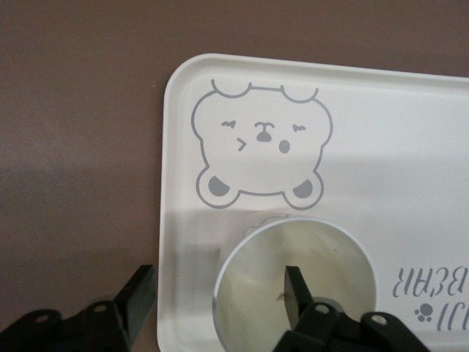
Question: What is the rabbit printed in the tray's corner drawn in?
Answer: It's a bear, drawn in grey.

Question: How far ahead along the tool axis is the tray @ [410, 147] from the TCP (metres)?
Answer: 0.066 meters

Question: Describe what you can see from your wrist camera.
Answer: A white tray with rounded corners lies on a plain brown surface, with a grey line drawing of a bear's face and some grey lettering printed on it, both upside down. A round white cup stands on the tray near the bottom of the view. The black fingers of my gripper reach in from the bottom edge, one of them over the cup.

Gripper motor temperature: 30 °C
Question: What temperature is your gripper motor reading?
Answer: 30 °C

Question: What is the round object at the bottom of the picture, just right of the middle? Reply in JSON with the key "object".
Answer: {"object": "white cup"}

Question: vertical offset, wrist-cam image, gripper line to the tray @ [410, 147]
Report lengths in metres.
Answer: 0.082 meters up

